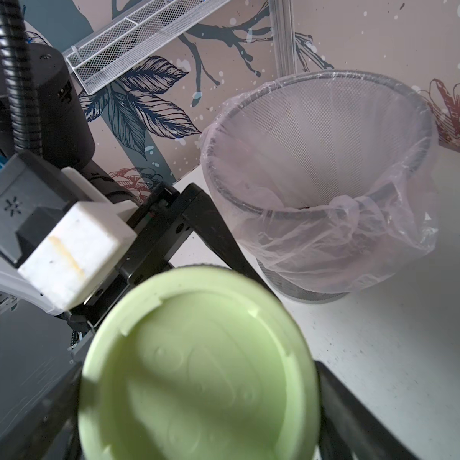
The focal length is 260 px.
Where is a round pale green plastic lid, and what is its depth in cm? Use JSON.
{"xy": [199, 384], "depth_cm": 8.9}
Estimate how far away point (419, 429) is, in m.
0.33
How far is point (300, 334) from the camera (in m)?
0.08
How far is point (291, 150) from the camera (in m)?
0.43
